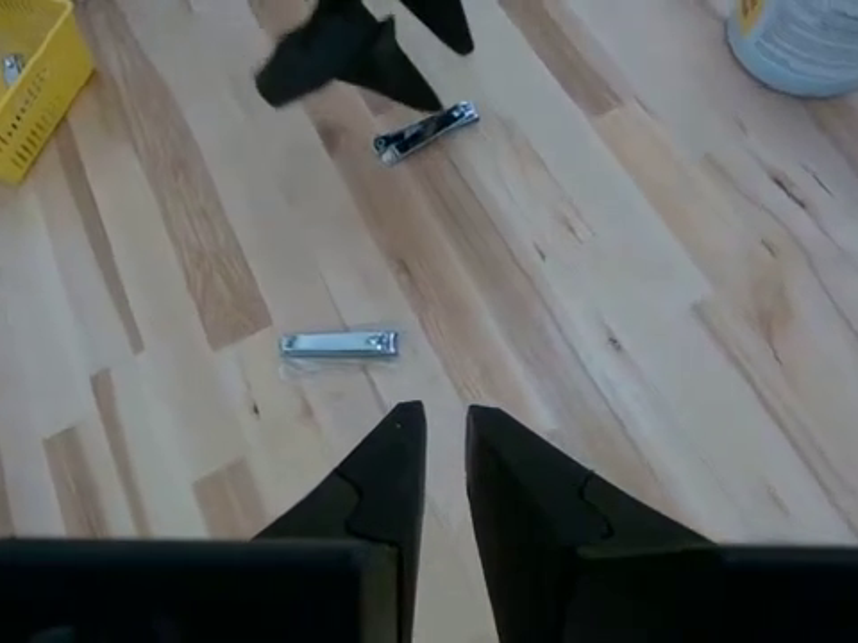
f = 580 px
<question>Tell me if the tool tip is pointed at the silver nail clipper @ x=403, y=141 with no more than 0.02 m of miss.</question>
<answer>no</answer>
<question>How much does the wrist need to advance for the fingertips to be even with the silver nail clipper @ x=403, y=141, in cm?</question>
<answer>roughly 34.3 cm</answer>
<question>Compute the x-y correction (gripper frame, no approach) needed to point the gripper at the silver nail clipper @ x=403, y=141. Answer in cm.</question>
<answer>0.2 cm to the left; 3.2 cm up</answer>
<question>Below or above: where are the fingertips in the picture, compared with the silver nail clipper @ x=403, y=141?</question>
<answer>below</answer>
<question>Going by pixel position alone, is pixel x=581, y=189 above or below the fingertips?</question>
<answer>above</answer>
